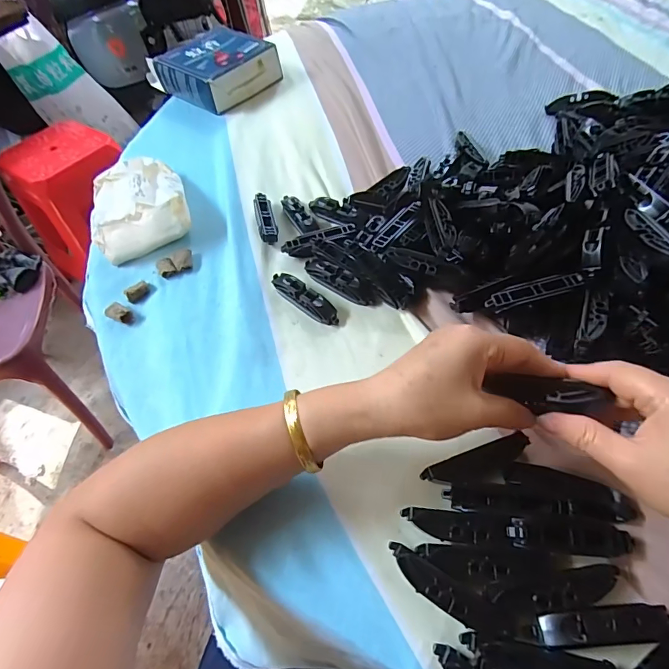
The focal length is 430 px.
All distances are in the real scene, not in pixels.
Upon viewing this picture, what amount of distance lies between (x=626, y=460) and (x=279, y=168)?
48.1 centimetres

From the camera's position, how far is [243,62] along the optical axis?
2.084 feet

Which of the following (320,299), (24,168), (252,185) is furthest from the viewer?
(24,168)

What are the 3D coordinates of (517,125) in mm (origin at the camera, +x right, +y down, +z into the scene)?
(243, -279, 567)

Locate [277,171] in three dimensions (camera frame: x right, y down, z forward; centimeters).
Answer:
(-7.3, -20.8, 54.4)

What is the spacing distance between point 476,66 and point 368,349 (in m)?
0.56

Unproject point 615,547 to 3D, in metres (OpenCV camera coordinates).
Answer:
(0.173, 0.132, 0.263)

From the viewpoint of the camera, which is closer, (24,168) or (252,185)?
(252,185)

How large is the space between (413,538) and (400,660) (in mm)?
67

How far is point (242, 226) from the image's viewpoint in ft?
1.58

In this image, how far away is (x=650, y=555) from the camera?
0.878 ft

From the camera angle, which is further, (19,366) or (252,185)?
(19,366)

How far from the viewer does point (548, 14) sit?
779 mm

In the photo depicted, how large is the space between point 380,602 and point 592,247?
0.32 meters

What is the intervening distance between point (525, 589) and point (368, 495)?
108 mm

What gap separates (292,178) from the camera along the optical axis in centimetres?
53.3

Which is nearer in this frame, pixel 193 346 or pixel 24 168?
pixel 193 346

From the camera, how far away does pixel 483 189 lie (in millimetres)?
409

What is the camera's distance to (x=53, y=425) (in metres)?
1.35

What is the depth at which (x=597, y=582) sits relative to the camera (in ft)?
0.82

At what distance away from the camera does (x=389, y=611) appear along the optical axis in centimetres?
26.6

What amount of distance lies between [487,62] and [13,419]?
167.0cm

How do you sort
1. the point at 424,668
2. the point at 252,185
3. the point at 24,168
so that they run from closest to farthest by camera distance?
the point at 424,668
the point at 252,185
the point at 24,168
